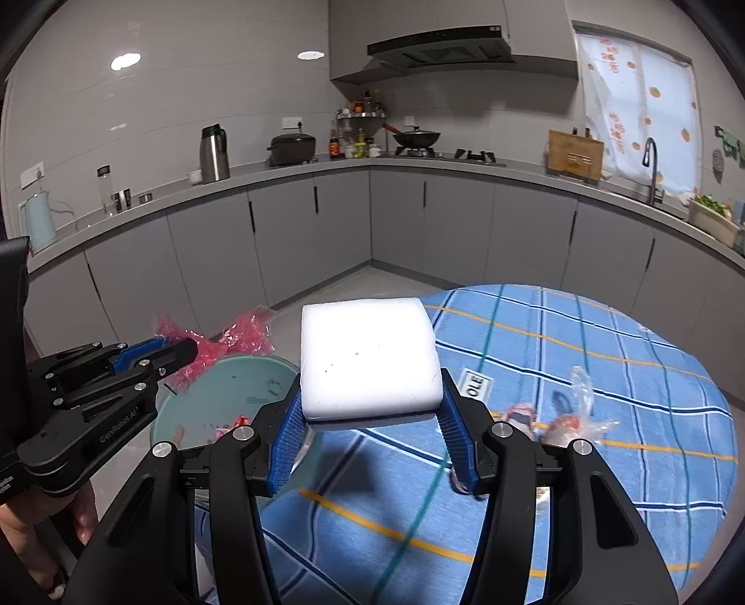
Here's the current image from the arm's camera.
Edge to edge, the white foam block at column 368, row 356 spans 5.5 cm.
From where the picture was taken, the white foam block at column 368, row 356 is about 11.1 cm away.
